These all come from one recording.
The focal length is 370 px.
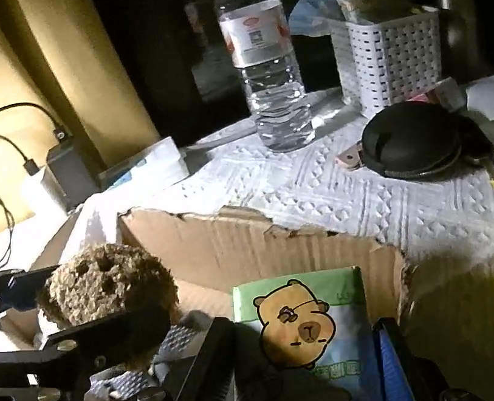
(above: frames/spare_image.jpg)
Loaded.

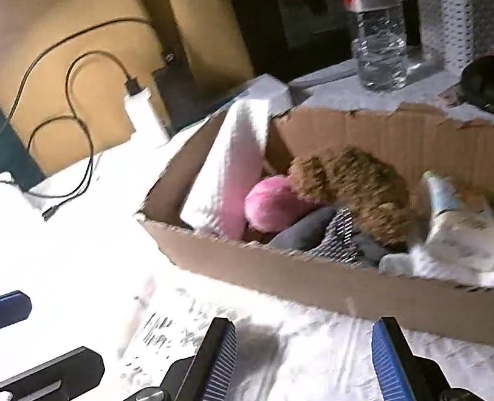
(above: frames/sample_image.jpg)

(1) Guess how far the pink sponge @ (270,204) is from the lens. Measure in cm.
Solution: 22.2
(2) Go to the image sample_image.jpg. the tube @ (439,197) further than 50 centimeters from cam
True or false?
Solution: False
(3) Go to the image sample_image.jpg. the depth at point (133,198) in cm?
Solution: 37.9
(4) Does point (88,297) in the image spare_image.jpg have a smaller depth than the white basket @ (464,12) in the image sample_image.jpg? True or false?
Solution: True
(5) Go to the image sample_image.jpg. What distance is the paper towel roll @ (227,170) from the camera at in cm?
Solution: 27.2
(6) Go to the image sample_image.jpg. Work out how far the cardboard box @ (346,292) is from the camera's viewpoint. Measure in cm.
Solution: 18.6
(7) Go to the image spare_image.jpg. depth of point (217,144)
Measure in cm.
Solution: 44.8
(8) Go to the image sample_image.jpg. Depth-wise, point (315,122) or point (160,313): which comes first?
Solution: point (160,313)
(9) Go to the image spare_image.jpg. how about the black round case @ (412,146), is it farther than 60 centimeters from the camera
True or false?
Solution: False
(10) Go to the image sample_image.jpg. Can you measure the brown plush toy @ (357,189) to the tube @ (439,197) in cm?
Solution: 5.2
